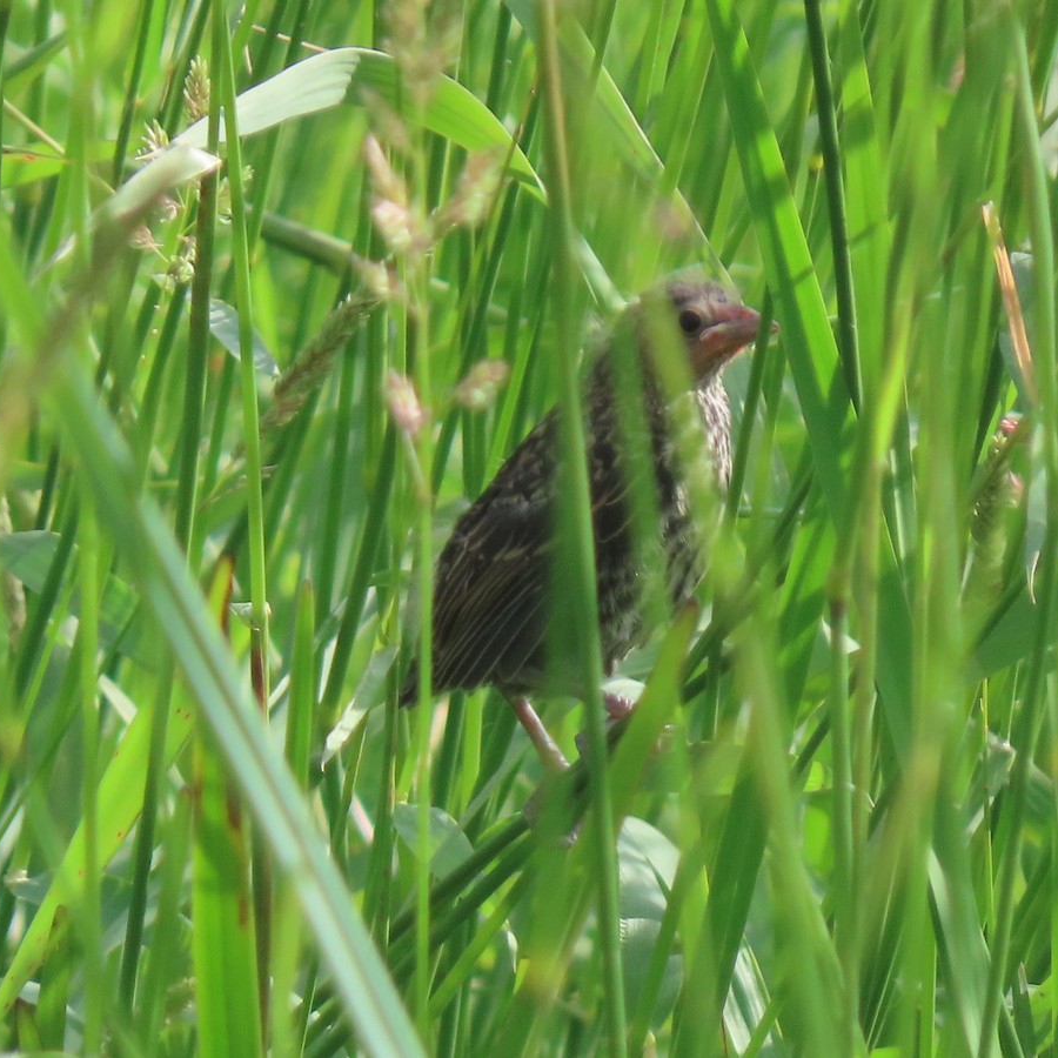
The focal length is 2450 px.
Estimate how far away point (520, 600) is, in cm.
69.0
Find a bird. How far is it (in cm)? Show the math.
Position in the image: (527, 508)
Opposite edges: (413, 703), (725, 288)
Apparent size = √((725 − 413)² + (703 − 288)²) = 519 px
True size ≈ 14.5 cm
Distance = focal length × true size ÷ apparent size = 2450 × 14.5 ÷ 519 = 68.4 cm
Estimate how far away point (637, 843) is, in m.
0.512
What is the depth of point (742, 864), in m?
0.440
